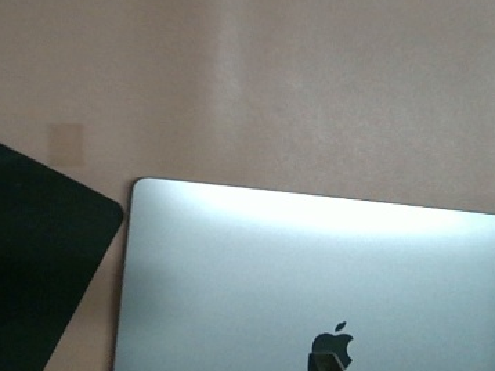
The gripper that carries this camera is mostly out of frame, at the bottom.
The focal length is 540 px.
How far apart sideways are the gripper tips and the laptop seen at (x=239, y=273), and in what direction in inches? right 1.8
gripper pushed 11 inches where it points... still short of the laptop? Yes or no? No.
